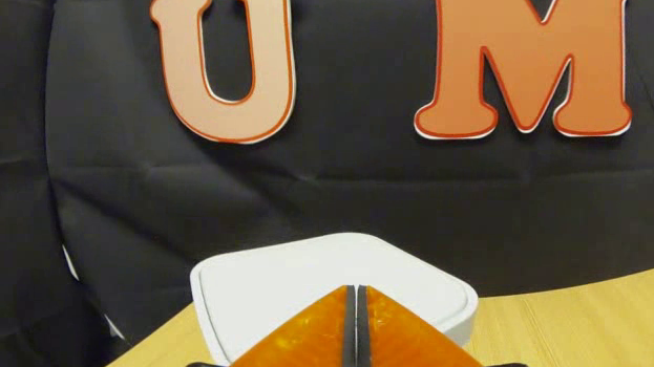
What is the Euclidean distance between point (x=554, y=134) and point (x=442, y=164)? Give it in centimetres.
18.9
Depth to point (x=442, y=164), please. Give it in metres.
0.483
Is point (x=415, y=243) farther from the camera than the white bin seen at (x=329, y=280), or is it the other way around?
point (x=415, y=243)
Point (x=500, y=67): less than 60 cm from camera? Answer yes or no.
Yes
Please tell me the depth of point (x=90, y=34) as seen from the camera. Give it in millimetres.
503
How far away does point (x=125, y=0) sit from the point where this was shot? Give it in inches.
19.3
